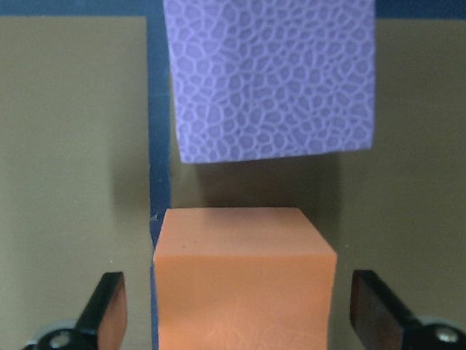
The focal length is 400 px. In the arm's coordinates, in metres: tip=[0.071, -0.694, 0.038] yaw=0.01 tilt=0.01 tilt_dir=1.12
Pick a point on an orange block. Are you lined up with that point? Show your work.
Orange block: at (241, 281)
Where the gripper would land: (238, 282)
Offset right in the image ≈ -0.001 m
Offset up in the image ≈ 0.011 m
Image right, in the arm's axes = (cos(yaw), sin(yaw)) = (cos(0.01), sin(0.01)) = (1.000, 0.010)
Image up, in the arm's axes = (-sin(yaw), cos(yaw)) = (-0.010, 1.000)
Move = offset right × image right + offset up × image up = -0.001 × (1.000, 0.010) + 0.011 × (-0.010, 1.000) = (-0.001, 0.011) m
Target = tip + move = (0.071, -0.694) + (-0.001, 0.011) = (0.070, -0.683) m
Length of the move = √((-0.001)² + 0.011²) = 0.011 m
Lined up (within 0.02 m)? 0.011 < 0.02, so yes
